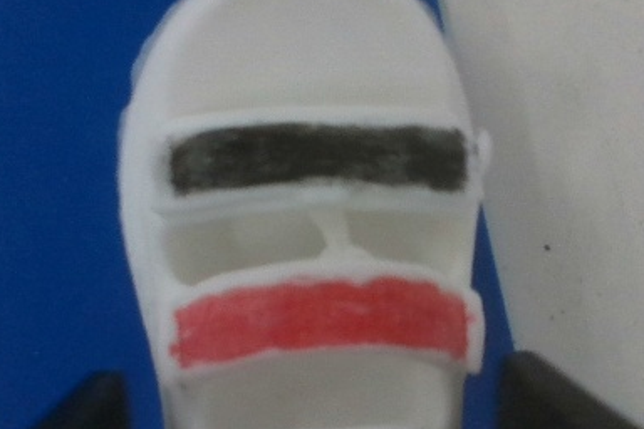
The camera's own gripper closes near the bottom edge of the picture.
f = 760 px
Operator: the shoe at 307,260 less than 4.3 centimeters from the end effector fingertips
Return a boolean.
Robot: True
